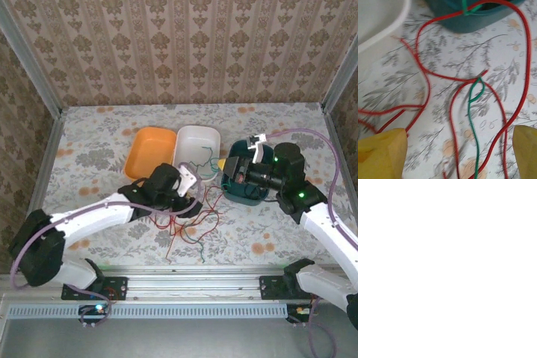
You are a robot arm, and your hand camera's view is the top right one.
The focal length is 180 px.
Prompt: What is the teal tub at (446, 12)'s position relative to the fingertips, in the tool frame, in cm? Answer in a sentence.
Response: Shift 1.4 centimeters left, 4.5 centimeters up and 13.6 centimeters forward.

